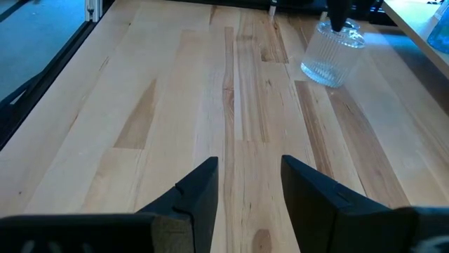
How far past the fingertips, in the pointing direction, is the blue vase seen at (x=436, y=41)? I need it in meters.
Roughly 0.268 m.
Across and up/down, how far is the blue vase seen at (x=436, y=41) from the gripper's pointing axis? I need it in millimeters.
It's 301 mm right and 57 mm up in the gripper's frame.
